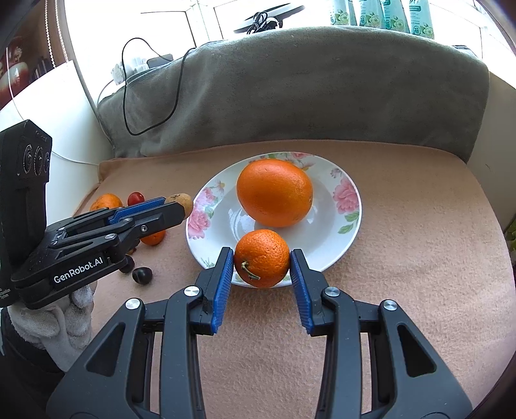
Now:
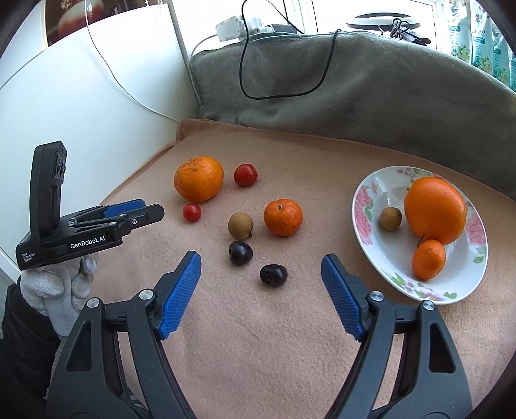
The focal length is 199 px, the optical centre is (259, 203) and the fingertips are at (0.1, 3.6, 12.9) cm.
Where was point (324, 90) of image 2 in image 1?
[186, 109]
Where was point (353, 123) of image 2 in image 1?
[214, 131]
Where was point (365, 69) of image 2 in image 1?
[208, 79]
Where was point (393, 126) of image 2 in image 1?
[247, 121]
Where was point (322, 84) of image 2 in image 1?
[178, 107]
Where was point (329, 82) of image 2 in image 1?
[188, 101]
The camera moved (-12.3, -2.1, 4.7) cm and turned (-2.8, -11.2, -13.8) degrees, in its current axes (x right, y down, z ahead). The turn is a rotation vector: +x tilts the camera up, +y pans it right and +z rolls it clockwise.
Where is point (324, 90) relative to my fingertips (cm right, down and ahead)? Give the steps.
In image 1: (186, 109)
Lens distortion: too large to triangulate
Estimated depth ≈ 25.1 cm
Right of the camera ≈ 9.8 cm
Down from the camera ≈ -17.0 cm
Offset = (right, down, depth) − fingertips = (9.8, -17.0, 25.1) − (0.1, 3.6, 12.9) = (9.7, -20.6, 12.2) cm
Between the fingers? no
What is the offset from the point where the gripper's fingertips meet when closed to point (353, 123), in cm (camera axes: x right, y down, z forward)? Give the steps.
In image 1: (214, 131)
Lens distortion: too large to triangulate
Estimated depth ≈ 25.8 cm
Right of the camera ≈ 14.2 cm
Down from the camera ≈ -12.0 cm
Offset = (right, down, depth) − fingertips = (14.2, -12.0, 25.8) − (0.1, 3.6, 12.9) = (14.1, -15.6, 12.9) cm
Between the fingers? no
